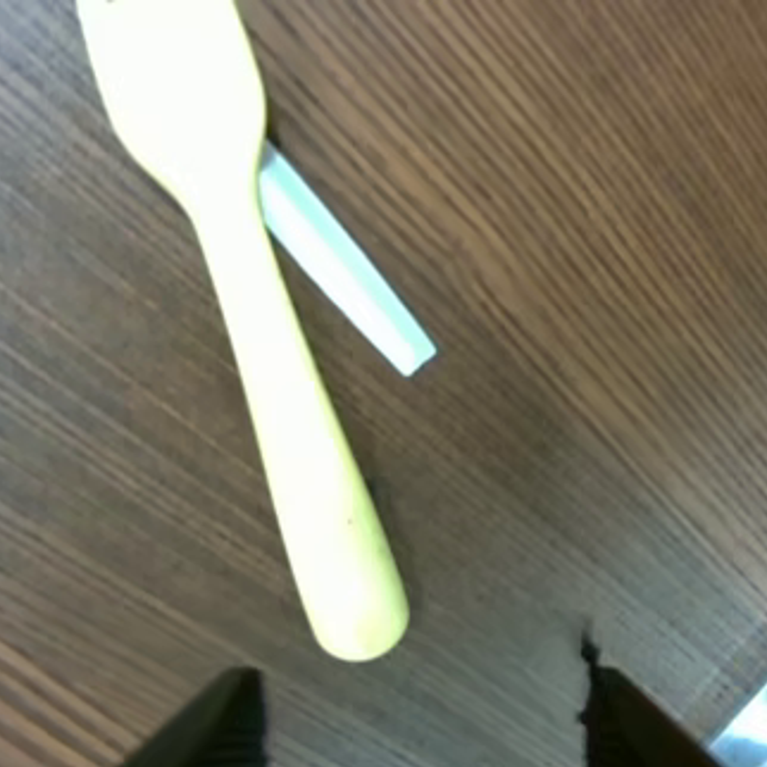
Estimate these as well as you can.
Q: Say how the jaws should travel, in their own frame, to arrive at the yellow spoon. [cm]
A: left: 4.5, then up: 7.1, then forward: 8.0
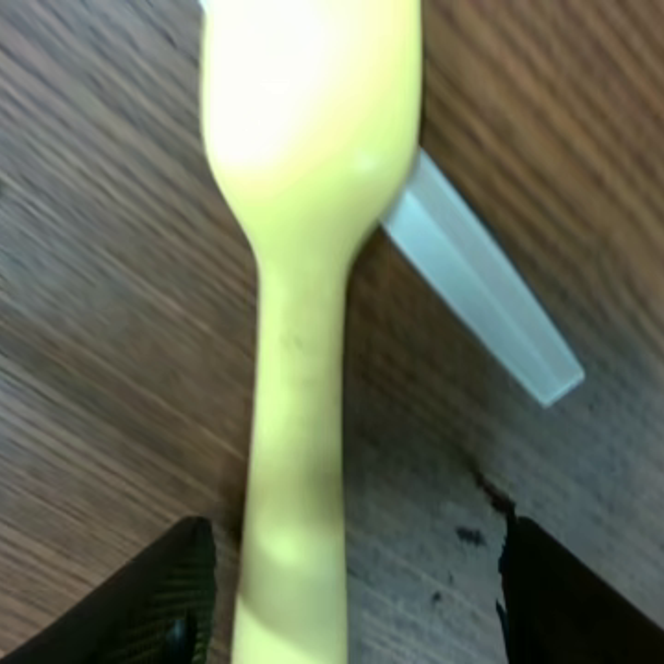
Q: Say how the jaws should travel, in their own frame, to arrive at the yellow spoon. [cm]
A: left: 0.5, then up: 7.0, then forward: 0.7
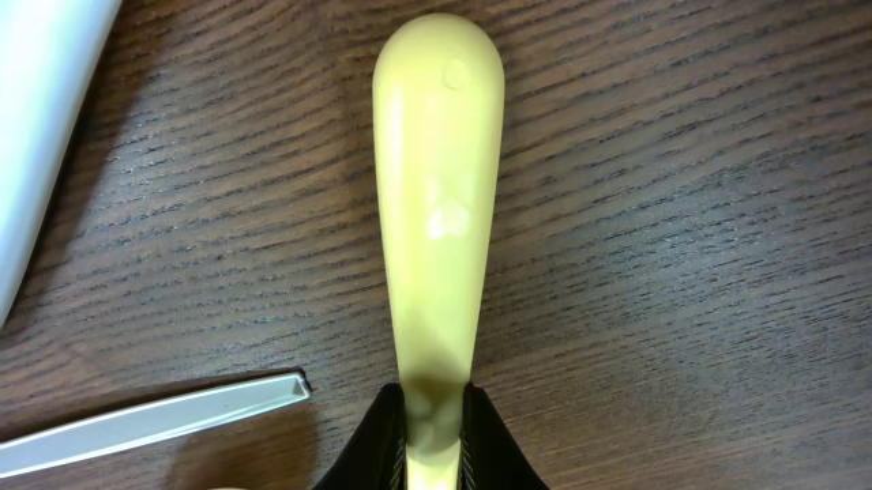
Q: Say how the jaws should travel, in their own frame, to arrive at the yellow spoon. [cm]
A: right: 0.1, then up: 6.6, then back: 0.0
